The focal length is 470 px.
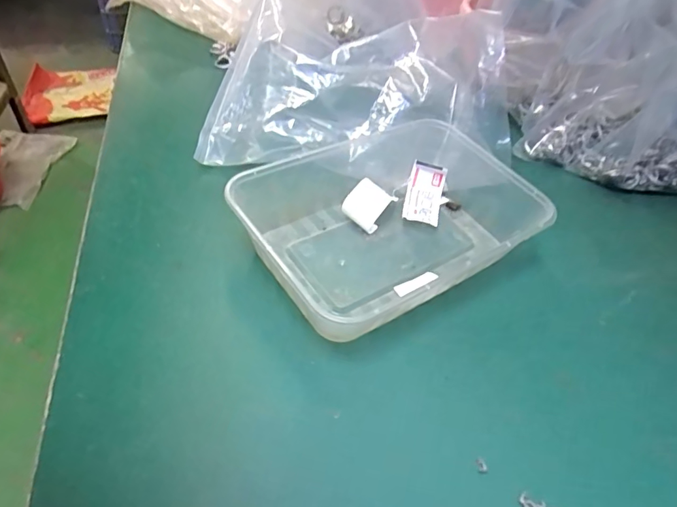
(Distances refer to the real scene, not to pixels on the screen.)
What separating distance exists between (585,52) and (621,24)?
3.4 cm

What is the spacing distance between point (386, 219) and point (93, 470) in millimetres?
257

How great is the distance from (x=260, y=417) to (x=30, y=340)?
1.032 meters

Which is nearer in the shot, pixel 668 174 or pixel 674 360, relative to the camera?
pixel 674 360

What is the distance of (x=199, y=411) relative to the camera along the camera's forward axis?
0.885 ft

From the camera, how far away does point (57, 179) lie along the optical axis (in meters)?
1.510

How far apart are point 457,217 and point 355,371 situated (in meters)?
0.180

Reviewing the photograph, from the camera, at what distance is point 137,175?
0.412 m

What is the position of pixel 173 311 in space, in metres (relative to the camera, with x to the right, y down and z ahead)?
(-0.111, 0.039, 0.319)

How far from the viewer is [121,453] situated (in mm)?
246

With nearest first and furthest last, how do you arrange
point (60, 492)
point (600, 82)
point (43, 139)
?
point (60, 492)
point (600, 82)
point (43, 139)

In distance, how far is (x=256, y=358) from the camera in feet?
0.982

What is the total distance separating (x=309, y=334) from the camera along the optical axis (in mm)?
313

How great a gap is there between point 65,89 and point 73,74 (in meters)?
0.142

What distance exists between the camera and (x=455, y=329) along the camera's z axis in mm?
325

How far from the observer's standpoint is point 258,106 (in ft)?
1.372

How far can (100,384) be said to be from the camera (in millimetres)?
276

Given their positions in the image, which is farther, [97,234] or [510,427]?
[97,234]

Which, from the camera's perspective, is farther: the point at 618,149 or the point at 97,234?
the point at 618,149

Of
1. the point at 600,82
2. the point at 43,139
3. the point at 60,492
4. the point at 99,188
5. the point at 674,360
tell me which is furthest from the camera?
the point at 43,139

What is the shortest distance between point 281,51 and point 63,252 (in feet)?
3.716

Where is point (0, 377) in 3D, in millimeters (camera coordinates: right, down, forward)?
(-727, 268, 1019)

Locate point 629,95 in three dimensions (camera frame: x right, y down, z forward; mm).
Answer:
(281, -152, 457)
